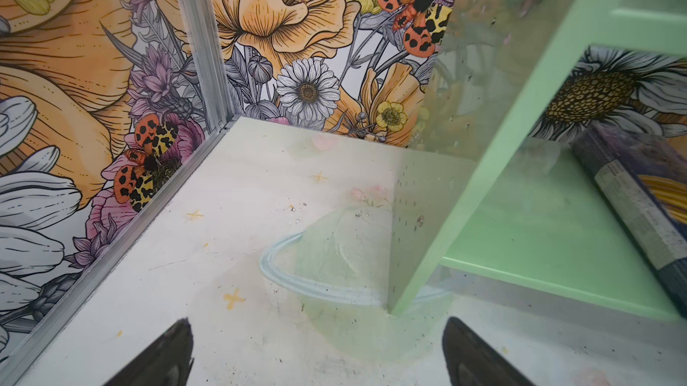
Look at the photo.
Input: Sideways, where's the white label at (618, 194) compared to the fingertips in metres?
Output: 0.263 metres to the right
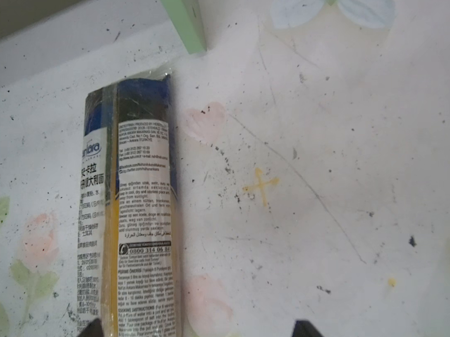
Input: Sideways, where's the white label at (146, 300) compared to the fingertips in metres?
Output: 0.035 metres to the left
